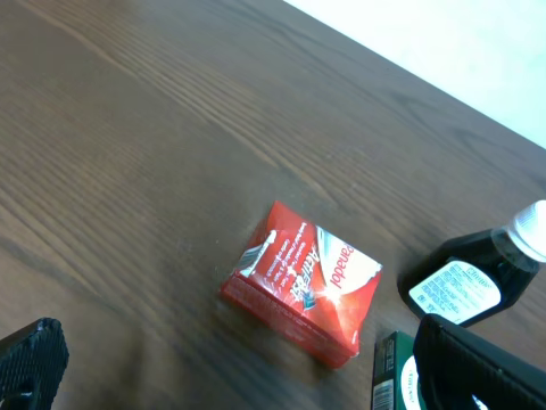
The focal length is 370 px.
> Which way — left or right — should the gripper slide to avoid the white cap at (545,231)?
[A] left
[B] right
A
> Using the red box at (303,280) as the anchor, say whether the green box at (396,392) is right or left of it in the image.
[A] left
[B] right
B
> Which side of the image would the bottle move toward on its way to the red box at (303,280), the left or the right?
[A] right
[B] left
B
